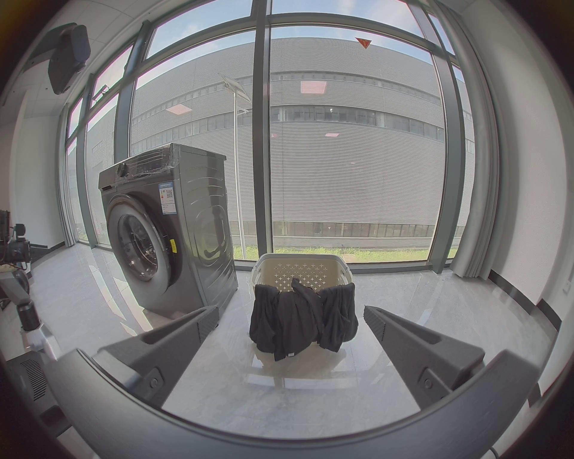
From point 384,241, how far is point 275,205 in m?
0.823

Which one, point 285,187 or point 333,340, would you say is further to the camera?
point 285,187

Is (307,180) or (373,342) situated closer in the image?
(373,342)

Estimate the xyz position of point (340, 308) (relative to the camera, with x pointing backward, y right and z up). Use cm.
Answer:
(-45.8, 17.3, -25.8)

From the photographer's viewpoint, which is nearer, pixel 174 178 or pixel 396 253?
pixel 174 178

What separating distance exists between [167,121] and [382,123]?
156.4 cm

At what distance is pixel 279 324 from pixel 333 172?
0.861 m

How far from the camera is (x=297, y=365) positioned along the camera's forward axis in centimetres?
48.5

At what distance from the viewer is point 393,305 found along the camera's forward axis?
29.15 inches

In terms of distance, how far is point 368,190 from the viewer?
927 millimetres

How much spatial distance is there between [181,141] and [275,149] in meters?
0.736

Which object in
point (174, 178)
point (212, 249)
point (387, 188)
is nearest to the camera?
point (174, 178)

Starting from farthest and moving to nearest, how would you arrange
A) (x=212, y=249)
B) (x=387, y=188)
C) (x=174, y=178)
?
(x=387, y=188) > (x=212, y=249) > (x=174, y=178)

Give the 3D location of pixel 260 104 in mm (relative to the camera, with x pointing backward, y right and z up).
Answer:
(-723, -149, 701)

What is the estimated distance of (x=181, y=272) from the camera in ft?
1.681

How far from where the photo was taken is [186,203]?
475 mm

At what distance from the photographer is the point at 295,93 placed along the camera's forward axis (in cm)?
76.5

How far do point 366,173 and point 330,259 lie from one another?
618 millimetres

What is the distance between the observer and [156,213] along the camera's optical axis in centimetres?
44.3

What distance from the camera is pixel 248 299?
855mm

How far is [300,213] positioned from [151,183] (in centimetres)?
80.7

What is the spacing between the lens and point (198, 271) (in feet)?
1.776

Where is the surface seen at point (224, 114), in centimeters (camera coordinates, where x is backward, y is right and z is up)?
(-85.4, -42.5, 77.7)
